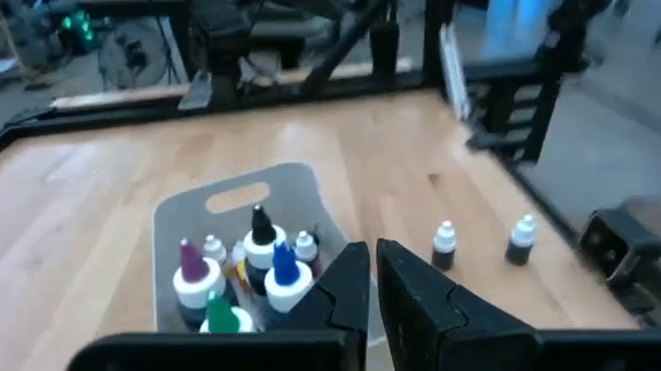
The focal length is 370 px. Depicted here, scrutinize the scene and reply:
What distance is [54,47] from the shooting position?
4196mm

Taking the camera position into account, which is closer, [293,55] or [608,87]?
[293,55]

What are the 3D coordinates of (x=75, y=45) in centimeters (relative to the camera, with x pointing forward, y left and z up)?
(433.8, 300.0, 164.8)

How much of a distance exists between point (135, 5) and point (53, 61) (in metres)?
4.189

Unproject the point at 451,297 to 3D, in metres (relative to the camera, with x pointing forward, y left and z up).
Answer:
(0.070, -0.023, -0.021)

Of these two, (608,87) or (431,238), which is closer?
(431,238)

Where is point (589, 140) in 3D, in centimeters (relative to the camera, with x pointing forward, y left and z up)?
(216.2, -153.3, 26.8)

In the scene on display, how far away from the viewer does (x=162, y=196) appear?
1.548 feet

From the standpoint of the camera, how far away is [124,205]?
461mm

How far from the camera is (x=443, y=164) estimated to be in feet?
1.608

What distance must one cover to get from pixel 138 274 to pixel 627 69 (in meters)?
3.909

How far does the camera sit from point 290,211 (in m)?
0.344

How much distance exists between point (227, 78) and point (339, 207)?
0.361 meters

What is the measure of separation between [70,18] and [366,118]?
5035mm

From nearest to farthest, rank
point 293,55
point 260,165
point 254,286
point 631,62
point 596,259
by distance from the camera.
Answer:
point 254,286 < point 596,259 < point 260,165 < point 293,55 < point 631,62

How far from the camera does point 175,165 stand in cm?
53.2

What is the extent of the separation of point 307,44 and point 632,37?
14.316ft

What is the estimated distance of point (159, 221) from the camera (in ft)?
0.958

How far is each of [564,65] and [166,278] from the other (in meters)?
0.761

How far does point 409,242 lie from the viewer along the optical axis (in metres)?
0.380

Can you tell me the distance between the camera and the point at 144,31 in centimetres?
322.2

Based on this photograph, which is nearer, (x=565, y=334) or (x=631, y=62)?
(x=565, y=334)

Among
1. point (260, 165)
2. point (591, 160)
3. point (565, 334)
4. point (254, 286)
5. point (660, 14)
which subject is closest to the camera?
point (565, 334)
